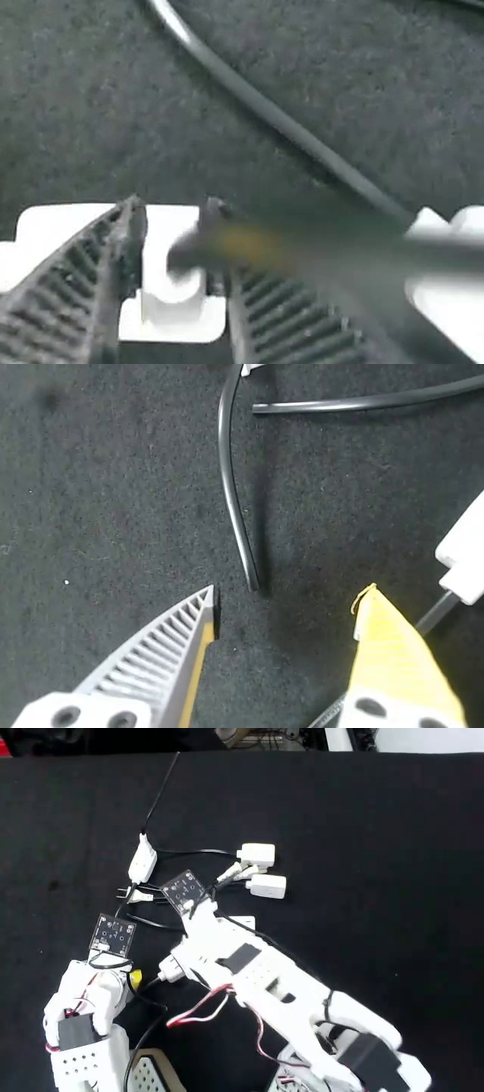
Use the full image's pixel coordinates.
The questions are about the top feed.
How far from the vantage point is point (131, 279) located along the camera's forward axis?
4.58 inches

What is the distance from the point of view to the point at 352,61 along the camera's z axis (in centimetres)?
15.3

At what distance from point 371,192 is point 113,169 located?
63mm

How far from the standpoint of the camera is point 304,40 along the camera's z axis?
15.3 centimetres

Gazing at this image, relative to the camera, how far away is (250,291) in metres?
0.107

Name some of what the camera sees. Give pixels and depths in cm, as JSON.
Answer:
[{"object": "small white two-prong plug", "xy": [165, 277], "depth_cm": 12.0}]

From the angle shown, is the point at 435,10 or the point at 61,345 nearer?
the point at 61,345

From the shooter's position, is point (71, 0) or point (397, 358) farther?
point (71, 0)

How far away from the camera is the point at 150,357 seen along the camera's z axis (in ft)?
0.501

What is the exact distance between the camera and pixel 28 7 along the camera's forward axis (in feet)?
0.512

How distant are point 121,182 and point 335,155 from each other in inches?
2.09

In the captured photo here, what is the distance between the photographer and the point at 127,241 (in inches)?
4.59

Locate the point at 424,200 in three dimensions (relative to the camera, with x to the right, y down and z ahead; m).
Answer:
(0.044, 0.004, 0.151)

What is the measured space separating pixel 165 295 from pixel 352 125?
6.3cm

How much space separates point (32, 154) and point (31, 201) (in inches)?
0.46

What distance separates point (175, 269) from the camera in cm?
12.1

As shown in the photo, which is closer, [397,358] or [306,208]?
[397,358]

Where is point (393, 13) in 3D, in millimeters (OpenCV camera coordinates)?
(38, -42, 153)
